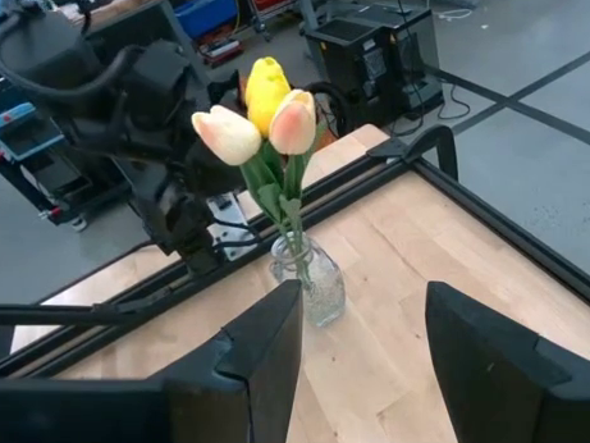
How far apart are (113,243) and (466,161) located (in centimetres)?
197.8

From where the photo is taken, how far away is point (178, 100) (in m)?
0.361

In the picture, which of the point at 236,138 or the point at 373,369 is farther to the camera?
the point at 373,369

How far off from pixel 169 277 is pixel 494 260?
0.484 meters

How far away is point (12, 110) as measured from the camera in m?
2.239

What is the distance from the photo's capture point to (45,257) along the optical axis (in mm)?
2586

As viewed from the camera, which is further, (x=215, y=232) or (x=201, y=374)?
(x=215, y=232)

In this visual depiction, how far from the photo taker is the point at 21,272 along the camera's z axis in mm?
2561

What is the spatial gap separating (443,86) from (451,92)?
100mm

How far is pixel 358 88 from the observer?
2.174 m

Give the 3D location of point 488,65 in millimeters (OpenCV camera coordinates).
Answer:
(1212, -975, 2490)

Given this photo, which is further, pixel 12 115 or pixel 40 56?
pixel 12 115

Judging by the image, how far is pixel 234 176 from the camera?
0.374 m

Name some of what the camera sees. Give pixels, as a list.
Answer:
- clear vase (315,284)

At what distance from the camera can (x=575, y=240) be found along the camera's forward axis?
1.436m

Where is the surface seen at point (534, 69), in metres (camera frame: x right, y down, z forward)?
(1.396, -0.886, 2.292)

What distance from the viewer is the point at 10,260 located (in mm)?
2704

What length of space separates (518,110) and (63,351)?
224.2 centimetres
